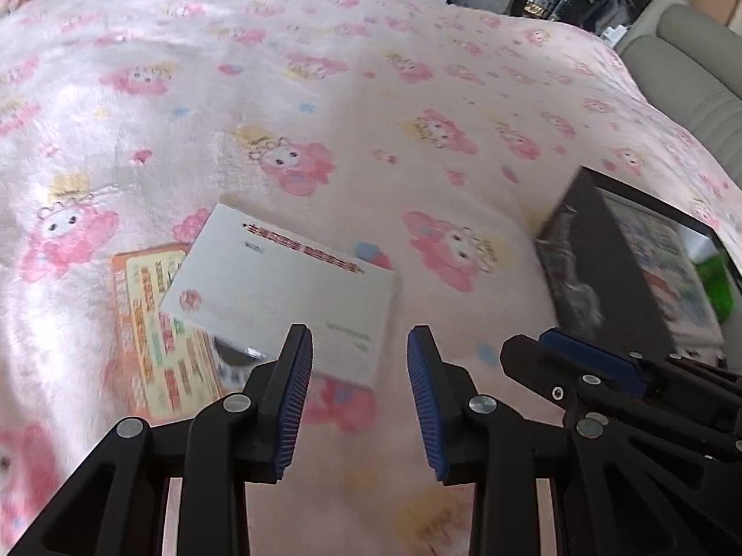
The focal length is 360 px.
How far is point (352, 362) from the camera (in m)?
0.21
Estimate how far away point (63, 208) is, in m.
0.20
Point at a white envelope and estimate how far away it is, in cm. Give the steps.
Pixel: (287, 281)
Opposite edges: (184, 259), (384, 340)
Size in the image = sqrt((384 - 184)**2 + (340 - 259)**2) = 216 px
Actual size ~ 14.0 cm
Distance from the camera = focal length * actual size / size in the image = 360 * 14.0 / 216 = 23.3 cm
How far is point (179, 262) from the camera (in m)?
0.21
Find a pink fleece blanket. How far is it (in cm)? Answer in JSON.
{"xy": [180, 94], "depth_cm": 32.8}
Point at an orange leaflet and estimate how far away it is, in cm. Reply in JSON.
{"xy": [155, 324], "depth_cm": 18.5}
